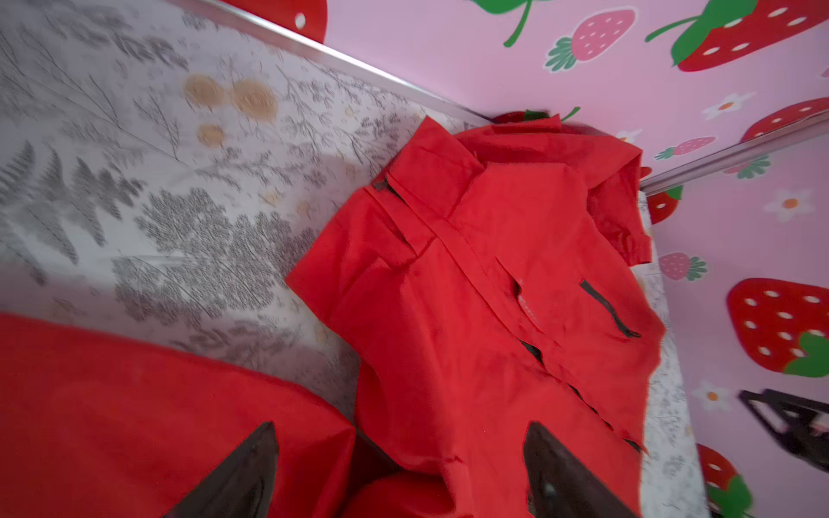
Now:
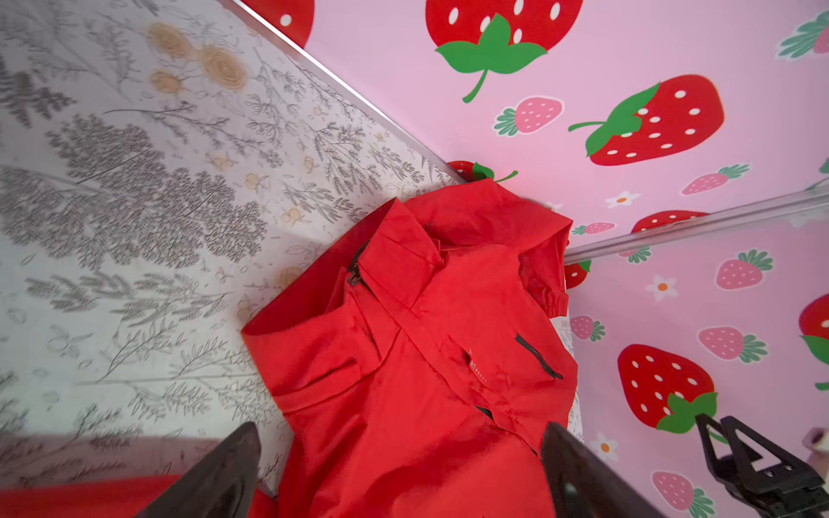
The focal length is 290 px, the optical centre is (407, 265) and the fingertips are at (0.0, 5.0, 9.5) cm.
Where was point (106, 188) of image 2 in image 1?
[189, 254]
